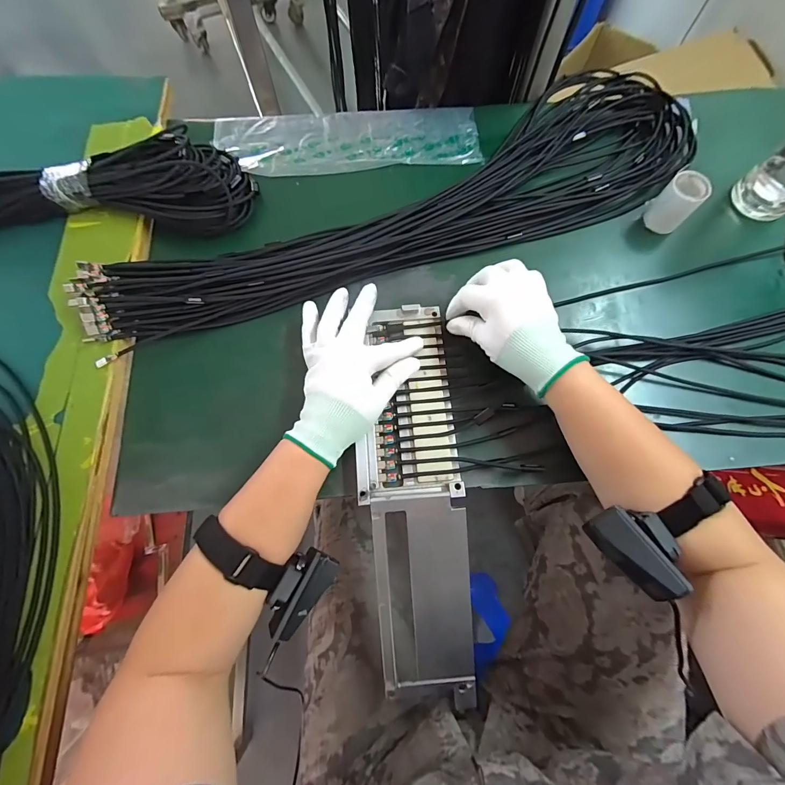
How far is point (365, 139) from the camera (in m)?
0.481
